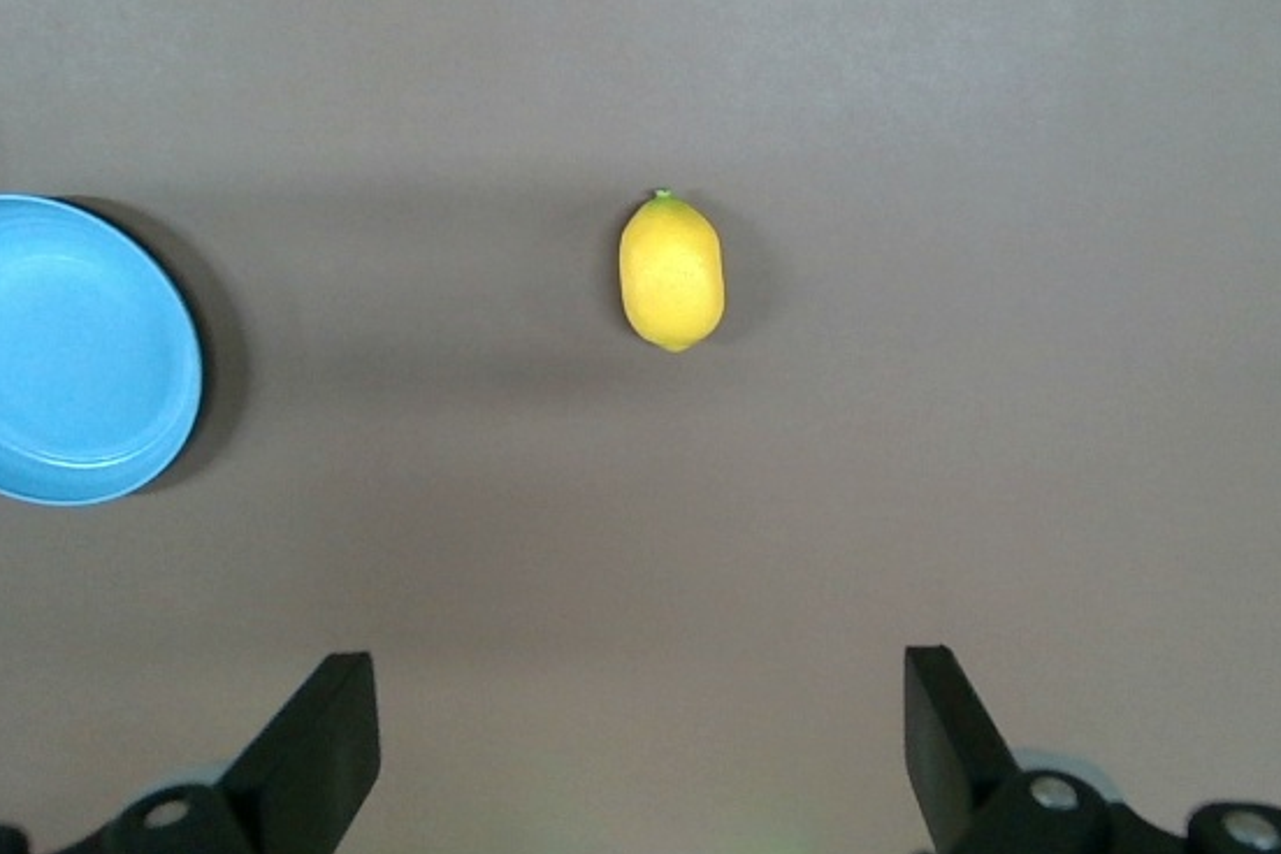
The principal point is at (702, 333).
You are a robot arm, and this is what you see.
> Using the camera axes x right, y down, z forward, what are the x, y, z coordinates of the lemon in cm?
(-1.5, -2.5, 49.9)
